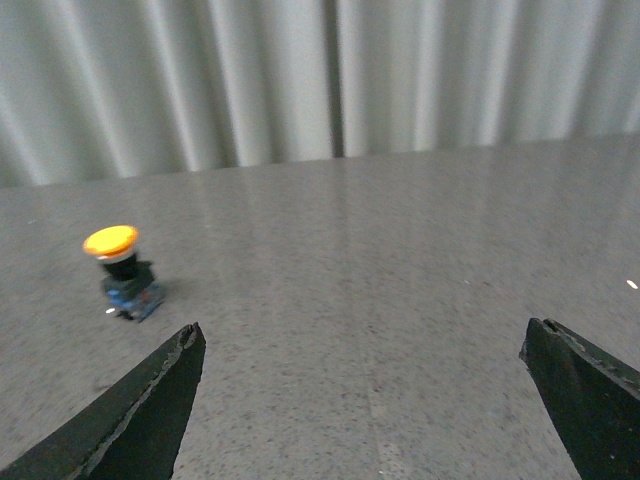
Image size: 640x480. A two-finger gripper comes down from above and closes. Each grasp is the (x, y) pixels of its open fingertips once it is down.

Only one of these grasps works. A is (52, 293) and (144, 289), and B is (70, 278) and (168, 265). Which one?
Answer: B

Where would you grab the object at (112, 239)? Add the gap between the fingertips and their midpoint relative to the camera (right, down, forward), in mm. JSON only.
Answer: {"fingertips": [[85, 281], [158, 256]], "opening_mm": 58, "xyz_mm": [-162, 19, 326]}

